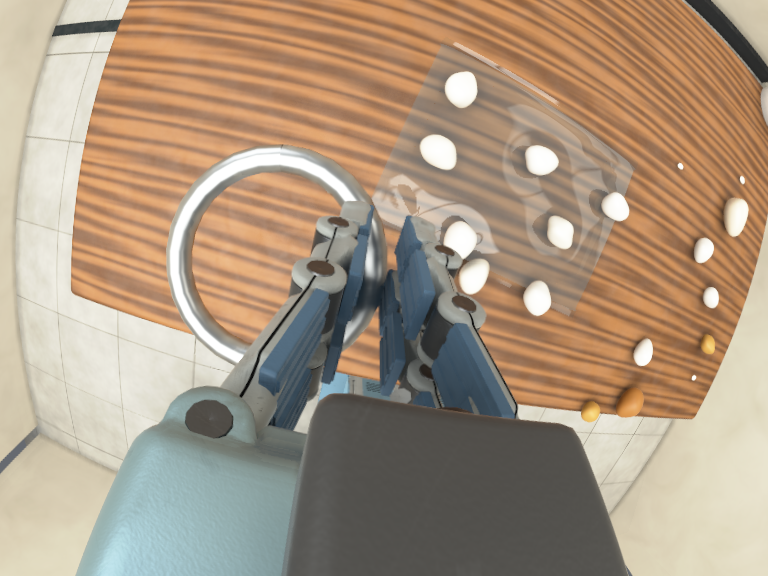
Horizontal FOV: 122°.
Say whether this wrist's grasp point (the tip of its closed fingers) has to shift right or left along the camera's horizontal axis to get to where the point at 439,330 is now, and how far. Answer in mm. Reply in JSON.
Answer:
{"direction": "right", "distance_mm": 19}

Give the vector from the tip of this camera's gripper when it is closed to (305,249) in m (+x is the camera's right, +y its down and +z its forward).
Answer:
(-0.128, -0.060, 0.442)

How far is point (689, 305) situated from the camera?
0.699 m

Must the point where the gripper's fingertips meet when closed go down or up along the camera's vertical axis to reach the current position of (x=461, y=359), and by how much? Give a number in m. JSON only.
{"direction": "down", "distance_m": 0.022}

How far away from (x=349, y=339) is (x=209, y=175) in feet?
0.341

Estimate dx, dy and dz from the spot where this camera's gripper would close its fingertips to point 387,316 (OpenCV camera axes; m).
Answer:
(0.005, 0.016, 0.000)

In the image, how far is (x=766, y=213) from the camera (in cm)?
65.5

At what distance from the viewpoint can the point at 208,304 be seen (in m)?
0.603

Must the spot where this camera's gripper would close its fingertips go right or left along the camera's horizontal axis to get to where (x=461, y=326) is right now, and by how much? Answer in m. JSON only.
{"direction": "right", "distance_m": 0.024}

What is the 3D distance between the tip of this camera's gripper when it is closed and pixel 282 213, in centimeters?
46.9

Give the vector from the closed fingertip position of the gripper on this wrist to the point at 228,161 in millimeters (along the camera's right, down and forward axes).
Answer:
(-70, -55, 4)

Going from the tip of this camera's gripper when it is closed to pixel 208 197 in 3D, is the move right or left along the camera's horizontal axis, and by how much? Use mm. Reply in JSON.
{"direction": "left", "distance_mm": 81}

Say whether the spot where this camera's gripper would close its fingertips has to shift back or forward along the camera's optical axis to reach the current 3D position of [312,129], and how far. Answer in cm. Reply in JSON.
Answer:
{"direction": "forward", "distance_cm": 39.0}

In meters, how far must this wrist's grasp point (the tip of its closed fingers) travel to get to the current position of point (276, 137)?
0.489

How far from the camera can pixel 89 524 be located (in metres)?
1.147

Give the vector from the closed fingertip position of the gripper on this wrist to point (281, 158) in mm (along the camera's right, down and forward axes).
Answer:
(-44, -55, 5)

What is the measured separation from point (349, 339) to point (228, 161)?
10.3 centimetres

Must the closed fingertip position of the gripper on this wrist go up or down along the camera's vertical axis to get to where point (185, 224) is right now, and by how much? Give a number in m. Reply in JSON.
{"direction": "up", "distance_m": 0.026}

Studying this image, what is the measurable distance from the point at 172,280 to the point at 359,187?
103 mm

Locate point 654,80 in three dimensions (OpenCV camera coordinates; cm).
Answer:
(59.5, -45.6, 54.4)
